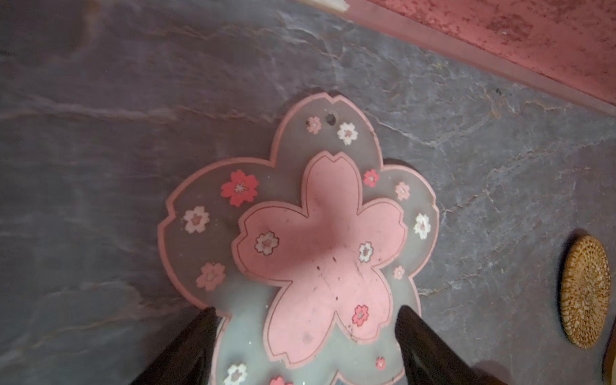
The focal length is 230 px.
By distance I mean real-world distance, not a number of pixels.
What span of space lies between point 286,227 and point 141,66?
87mm

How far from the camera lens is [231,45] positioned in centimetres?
10.4

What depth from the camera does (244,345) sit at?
10.3 cm

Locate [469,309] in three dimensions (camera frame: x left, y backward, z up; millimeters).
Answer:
(-118, -169, -80)

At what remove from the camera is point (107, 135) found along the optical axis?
85 mm

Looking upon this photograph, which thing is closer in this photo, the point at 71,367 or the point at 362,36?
the point at 71,367

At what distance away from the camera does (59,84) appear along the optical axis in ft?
0.26

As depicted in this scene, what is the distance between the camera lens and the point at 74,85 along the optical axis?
0.266ft

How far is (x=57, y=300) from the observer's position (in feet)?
0.26

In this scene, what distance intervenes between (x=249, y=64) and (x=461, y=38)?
0.645ft

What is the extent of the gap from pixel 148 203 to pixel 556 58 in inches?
14.29

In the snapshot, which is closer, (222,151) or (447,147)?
(222,151)

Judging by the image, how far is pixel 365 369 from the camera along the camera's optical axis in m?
0.13

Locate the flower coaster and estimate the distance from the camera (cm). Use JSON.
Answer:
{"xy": [322, 241], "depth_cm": 12.0}

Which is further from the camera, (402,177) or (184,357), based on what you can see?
(402,177)

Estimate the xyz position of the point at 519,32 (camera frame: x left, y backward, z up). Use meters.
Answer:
(-0.178, -0.192, 0.126)

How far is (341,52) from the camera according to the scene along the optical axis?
12.8 cm

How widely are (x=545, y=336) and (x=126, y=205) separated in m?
0.34
